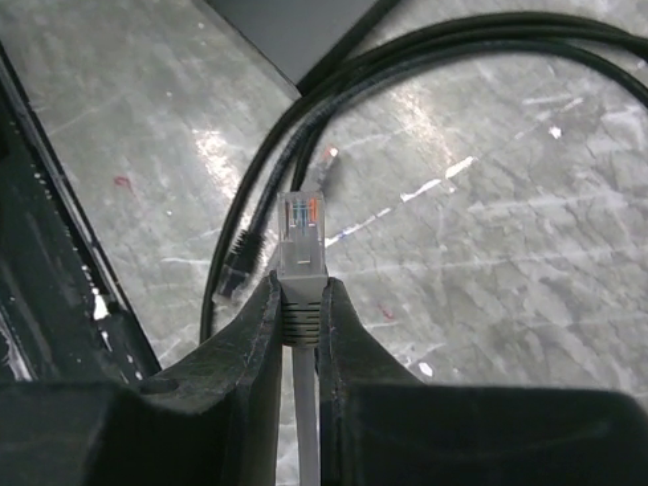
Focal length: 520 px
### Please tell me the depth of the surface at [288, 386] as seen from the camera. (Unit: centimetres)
~10.6 cm

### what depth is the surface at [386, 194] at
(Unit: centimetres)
~28.5 cm

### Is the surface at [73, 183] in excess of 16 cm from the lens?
yes

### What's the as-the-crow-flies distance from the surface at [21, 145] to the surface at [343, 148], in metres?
~0.201 m

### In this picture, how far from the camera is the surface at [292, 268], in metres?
~0.135 m

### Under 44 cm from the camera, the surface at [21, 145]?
yes

